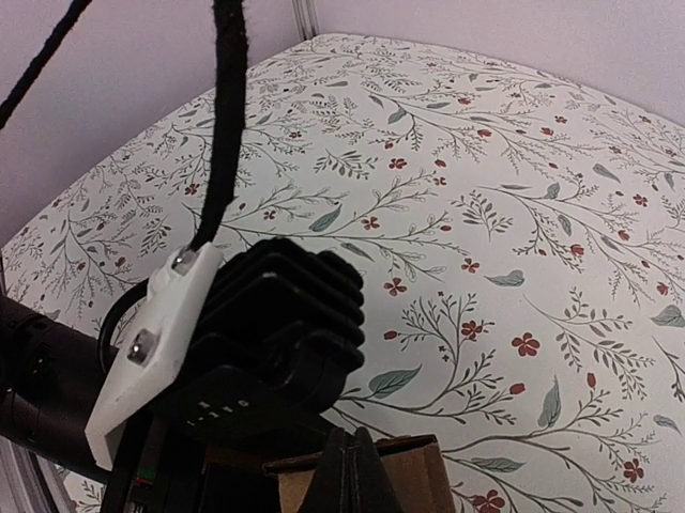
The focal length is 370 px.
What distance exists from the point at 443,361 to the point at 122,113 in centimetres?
57.6

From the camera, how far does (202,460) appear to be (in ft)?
0.329

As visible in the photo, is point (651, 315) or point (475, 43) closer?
point (651, 315)

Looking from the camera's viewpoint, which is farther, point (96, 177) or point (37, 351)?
point (96, 177)

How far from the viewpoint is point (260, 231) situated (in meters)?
0.293

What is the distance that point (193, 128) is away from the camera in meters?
0.447

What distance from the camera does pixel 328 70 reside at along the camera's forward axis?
505 mm

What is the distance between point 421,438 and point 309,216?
224mm

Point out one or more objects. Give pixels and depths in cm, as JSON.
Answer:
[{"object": "paper box", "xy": [428, 476], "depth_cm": 8.8}]

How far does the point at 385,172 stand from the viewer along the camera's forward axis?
319mm

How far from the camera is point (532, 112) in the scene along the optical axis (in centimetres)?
36.3

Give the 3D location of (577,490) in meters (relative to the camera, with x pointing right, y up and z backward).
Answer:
(0.123, -0.125, -0.137)

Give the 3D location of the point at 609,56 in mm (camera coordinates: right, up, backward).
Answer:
(362, 271, -355)

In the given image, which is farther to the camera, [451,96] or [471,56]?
[471,56]

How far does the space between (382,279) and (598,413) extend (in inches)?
6.50

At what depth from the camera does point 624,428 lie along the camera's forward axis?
150 mm

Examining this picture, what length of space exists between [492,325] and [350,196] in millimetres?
159

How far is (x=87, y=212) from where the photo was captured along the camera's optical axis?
0.365 m
